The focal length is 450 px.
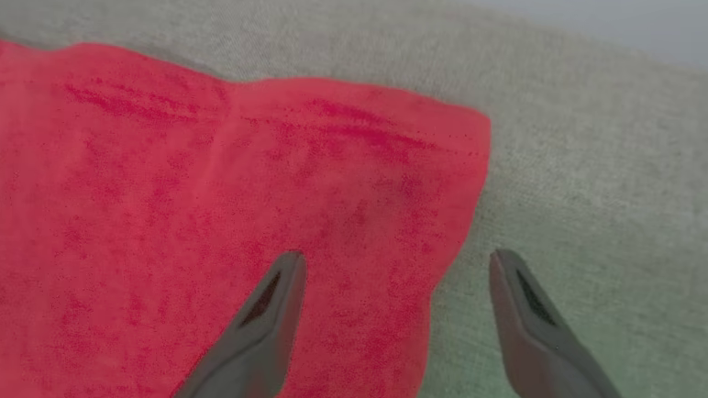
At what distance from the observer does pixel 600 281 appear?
15.1 centimetres

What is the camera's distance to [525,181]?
16.0 cm

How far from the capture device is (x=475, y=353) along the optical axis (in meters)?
0.149

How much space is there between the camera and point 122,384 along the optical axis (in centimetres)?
15.5

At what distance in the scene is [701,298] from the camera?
5.63 inches

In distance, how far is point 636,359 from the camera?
14.7 cm

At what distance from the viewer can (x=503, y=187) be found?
16.1 cm
